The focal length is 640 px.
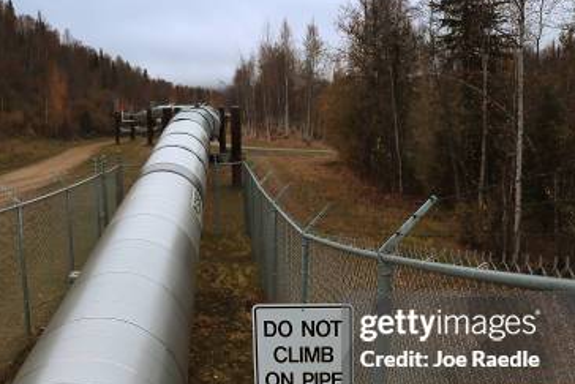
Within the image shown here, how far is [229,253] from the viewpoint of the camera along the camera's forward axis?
14238 millimetres

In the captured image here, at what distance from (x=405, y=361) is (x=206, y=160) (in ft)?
41.5

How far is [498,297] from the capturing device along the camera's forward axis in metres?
5.04

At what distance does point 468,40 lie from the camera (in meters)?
22.8

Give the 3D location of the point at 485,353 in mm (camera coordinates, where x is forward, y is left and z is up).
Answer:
(4212, -1296, -1058)

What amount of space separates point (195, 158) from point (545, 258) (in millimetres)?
9547

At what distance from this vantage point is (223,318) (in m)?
10.0

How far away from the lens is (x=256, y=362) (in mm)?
3571

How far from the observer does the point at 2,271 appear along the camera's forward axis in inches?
416

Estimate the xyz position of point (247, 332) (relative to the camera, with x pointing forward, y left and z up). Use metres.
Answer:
(9.52, 0.61, -2.12)

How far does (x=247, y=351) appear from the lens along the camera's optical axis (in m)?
8.81

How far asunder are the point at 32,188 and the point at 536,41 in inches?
689

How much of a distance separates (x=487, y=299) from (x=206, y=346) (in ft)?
16.8

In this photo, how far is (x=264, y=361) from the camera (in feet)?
11.8

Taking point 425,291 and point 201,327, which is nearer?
point 425,291

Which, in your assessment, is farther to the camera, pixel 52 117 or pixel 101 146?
pixel 52 117

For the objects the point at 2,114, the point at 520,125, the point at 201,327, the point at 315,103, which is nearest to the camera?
the point at 201,327

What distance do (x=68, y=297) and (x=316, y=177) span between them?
25302 millimetres

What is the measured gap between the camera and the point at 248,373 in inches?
318

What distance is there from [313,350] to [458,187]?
22.5 m

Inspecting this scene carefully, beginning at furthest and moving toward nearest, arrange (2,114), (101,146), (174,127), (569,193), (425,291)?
(2,114) → (101,146) → (569,193) → (174,127) → (425,291)

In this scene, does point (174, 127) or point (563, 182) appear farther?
point (563, 182)

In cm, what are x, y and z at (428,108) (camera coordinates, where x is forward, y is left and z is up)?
(2641, -567, 335)
